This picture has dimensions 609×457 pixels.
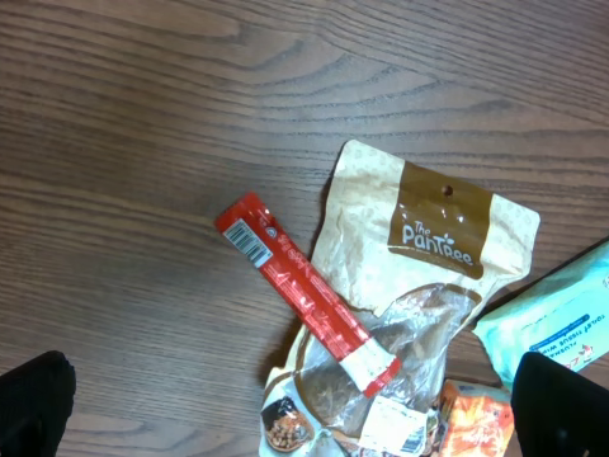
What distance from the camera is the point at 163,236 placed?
266mm

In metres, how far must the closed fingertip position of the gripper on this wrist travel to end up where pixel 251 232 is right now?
0.179

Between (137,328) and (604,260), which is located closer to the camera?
(137,328)

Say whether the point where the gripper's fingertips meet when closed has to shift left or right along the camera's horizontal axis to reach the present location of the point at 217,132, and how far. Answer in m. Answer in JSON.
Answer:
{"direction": "left", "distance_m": 0.050}

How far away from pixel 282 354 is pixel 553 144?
0.243 meters

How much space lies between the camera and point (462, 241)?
276 millimetres

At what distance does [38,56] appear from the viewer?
231 millimetres

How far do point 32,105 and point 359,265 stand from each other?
0.221 m

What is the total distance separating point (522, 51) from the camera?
0.902ft

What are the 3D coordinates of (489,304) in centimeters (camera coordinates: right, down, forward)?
(13.7, 5.6, 31.1)

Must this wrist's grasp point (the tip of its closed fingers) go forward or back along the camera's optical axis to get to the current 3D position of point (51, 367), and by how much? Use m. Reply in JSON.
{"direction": "back", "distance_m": 0.018}

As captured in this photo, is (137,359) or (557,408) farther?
(137,359)

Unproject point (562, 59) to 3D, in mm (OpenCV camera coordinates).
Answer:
(172, -113, 280)

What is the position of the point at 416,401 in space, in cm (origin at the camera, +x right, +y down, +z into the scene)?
(7.8, 12.1, 29.1)

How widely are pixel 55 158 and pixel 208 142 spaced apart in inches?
3.68

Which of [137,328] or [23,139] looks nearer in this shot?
[23,139]

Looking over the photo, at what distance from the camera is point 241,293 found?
0.929 feet

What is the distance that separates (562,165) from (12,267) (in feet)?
1.245

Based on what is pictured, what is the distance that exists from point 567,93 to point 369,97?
13.9 cm

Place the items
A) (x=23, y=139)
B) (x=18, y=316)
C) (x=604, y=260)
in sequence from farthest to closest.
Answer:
1. (x=604, y=260)
2. (x=18, y=316)
3. (x=23, y=139)

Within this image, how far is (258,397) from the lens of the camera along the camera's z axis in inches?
11.95

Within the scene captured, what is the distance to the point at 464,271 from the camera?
273 mm

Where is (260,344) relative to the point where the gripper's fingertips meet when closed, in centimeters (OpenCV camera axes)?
(-2.7, 4.9, 19.9)

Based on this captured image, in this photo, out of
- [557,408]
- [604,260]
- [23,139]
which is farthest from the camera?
[604,260]

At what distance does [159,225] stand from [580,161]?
296 mm

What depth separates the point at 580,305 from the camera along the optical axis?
30.1cm

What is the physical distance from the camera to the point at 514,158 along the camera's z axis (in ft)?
0.955
